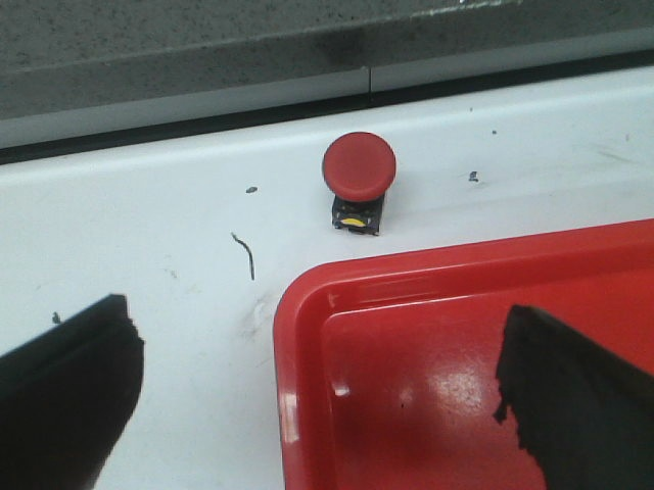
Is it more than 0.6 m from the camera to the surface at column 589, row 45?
no
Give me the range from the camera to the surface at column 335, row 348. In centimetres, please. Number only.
29.8
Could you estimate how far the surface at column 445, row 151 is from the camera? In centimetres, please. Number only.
33.6
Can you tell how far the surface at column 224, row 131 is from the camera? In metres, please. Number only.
0.357
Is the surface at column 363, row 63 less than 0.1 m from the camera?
no
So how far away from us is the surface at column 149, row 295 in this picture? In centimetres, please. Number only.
32.0
